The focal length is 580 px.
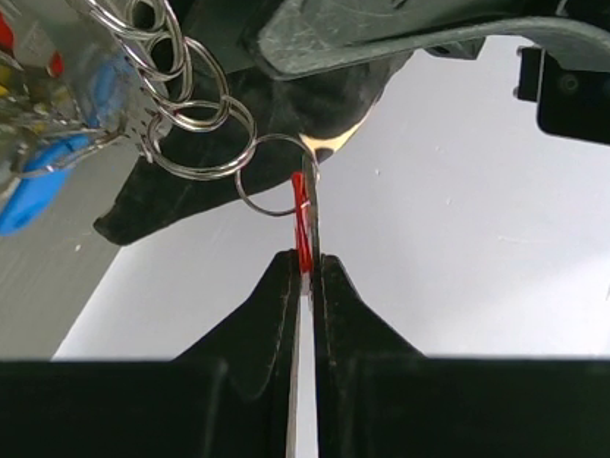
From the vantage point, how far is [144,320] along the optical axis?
722 millimetres

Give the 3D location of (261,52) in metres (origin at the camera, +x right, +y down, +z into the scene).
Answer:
(-0.009, -0.035, 0.112)

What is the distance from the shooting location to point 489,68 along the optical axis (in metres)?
0.77

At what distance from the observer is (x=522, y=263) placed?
2.324 ft

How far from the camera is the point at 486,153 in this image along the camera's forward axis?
741 mm

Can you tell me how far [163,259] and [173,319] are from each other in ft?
0.25

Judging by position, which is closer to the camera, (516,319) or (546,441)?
(546,441)

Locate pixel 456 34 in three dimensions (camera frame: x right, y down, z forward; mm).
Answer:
(37, -47, 136)

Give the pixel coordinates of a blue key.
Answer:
(37, 197)

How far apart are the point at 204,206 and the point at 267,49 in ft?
1.15

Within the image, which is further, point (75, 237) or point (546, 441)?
point (75, 237)

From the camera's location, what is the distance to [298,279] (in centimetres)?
12.4

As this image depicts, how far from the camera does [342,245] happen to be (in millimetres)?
726

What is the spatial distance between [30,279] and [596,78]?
0.51m

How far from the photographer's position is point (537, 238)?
0.71 metres

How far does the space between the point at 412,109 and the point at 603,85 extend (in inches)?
22.29

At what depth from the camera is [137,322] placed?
72.2cm

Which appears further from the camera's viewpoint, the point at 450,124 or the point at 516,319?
the point at 450,124
